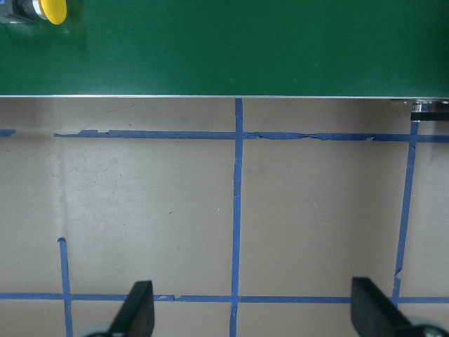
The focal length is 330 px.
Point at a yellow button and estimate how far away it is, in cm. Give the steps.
Pixel: (59, 13)
Opposite edges: (43, 12), (66, 12)
Size in the image = 66 - 43 = 23 px
Physical size ≈ 2.4 cm
Depth = focal length * physical size / size in the image = 330 * 2.4 / 23 = 34.4 cm
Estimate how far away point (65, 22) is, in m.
0.349
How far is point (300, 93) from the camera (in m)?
0.359
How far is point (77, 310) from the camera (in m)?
0.486
